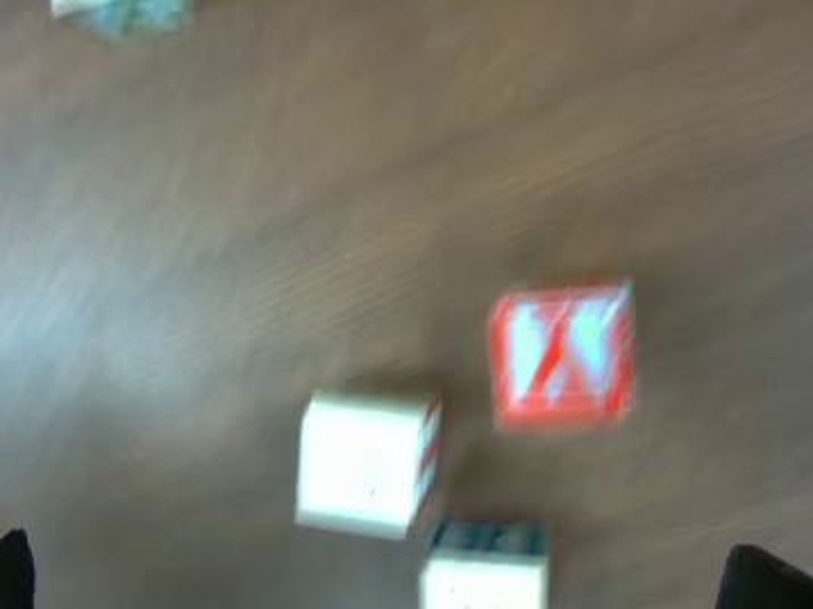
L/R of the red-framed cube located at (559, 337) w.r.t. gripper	Right.
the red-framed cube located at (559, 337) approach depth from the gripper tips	8.3 cm.
